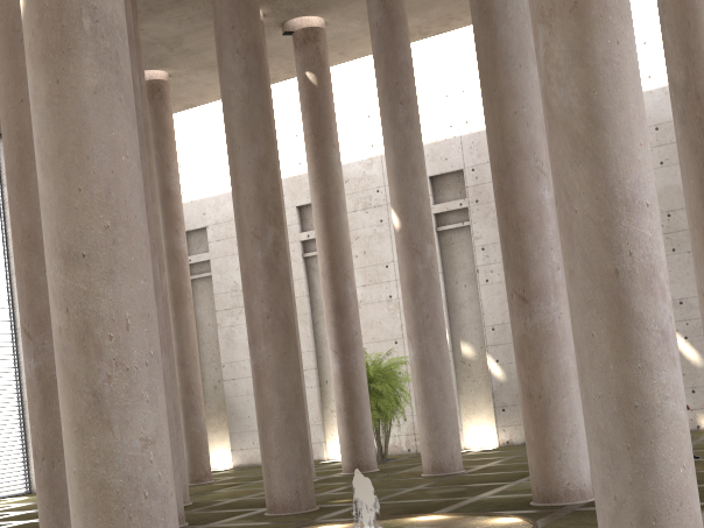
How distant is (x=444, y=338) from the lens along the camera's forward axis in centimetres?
2074

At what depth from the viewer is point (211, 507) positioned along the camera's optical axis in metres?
18.5

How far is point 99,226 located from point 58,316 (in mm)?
733

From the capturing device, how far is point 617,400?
8.21 m

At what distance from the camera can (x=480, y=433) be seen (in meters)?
27.3

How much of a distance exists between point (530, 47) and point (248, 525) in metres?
7.91

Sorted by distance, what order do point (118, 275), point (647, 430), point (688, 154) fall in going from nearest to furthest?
point (118, 275) → point (647, 430) → point (688, 154)

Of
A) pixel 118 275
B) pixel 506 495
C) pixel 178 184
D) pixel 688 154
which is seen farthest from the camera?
pixel 178 184

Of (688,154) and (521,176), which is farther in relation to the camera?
(521,176)

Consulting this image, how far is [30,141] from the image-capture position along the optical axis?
1101 cm

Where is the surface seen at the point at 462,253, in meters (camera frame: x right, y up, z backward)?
(2.91, 0.26, -27.86)

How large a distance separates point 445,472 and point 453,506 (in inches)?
218

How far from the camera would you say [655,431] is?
319 inches

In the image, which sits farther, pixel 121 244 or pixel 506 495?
pixel 506 495

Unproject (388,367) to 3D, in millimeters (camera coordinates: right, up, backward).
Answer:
(925, -2636, -26211)

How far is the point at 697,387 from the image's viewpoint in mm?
24776

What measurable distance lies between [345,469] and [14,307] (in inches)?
471

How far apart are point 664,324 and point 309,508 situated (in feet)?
29.8

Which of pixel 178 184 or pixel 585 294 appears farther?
pixel 178 184

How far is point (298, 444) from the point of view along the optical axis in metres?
16.2

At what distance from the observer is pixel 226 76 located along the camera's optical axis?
16967 millimetres

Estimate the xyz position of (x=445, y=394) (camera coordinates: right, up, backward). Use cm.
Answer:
(185, -259, -2049)

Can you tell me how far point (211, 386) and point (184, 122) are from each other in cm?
823
